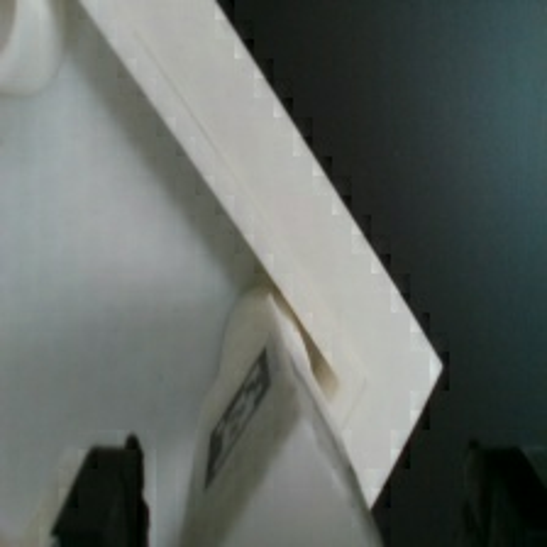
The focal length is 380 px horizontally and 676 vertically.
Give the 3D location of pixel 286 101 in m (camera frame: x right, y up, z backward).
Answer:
(0.004, 0.037, -0.153)

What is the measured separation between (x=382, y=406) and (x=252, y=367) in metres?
0.057

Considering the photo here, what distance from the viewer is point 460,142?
0.527 ft

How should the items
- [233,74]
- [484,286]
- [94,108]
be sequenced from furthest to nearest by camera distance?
[484,286]
[94,108]
[233,74]

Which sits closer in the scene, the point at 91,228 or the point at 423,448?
the point at 91,228

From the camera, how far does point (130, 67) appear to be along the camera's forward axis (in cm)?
12.2

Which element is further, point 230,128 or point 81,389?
point 81,389

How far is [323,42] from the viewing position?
0.497 feet

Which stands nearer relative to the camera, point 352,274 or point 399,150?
point 352,274

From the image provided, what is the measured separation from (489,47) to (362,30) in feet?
0.174

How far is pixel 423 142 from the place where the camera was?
15.9 centimetres

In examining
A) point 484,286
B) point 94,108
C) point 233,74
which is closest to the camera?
point 233,74

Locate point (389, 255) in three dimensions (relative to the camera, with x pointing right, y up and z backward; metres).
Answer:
(0.047, 0.003, -0.163)

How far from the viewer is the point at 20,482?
0.158 meters

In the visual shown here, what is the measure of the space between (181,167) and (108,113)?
2.9cm

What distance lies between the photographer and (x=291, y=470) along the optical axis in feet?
0.225

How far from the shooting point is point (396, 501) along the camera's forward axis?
17.6 cm

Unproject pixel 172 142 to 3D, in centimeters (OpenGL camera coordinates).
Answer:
(-4.1, 2.8, -14.9)

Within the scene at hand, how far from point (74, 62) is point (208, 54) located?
57mm

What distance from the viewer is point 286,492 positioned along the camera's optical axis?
2.71 inches

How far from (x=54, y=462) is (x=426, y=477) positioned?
0.160 meters

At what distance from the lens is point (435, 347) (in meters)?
0.169

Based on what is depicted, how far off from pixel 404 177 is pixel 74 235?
132mm
